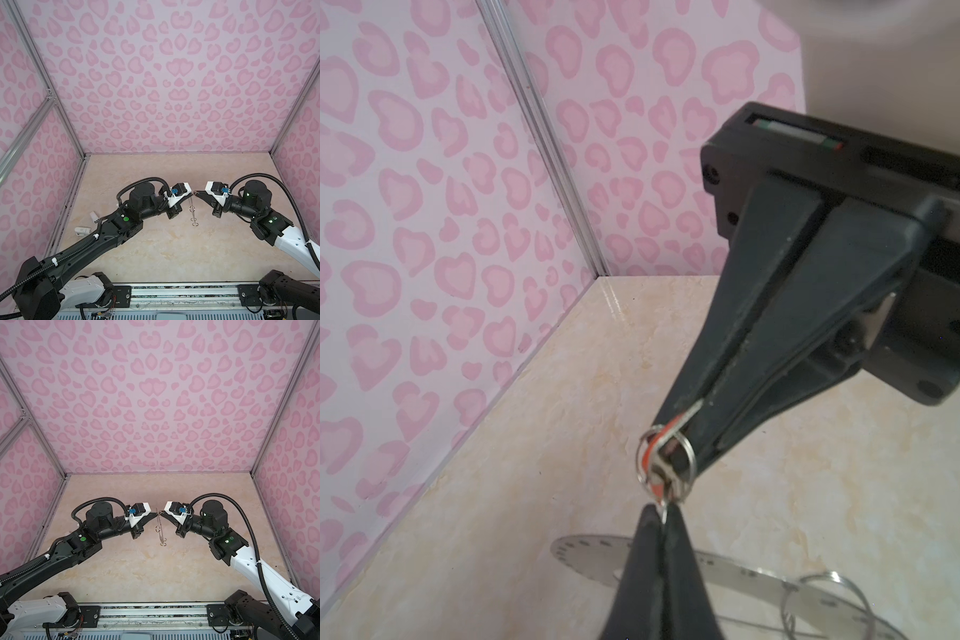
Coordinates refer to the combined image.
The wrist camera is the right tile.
Pixel 448,440 sits 602 mm from the camera.
Looking through the camera, pixel 523,143 is about 706 mm away.
Weighing pixel 834,211 against pixel 364,567 for camera distance, the nearer is pixel 834,211.
The distance from pixel 834,211 to pixel 364,567 is 636 mm.
The photo places pixel 680,265 at a depth of 810 mm.
From the camera's viewpoint, the farther of pixel 729,143 and pixel 681,168 is pixel 681,168.
Straight-line distance, pixel 680,265 to pixel 681,168: 204 mm.
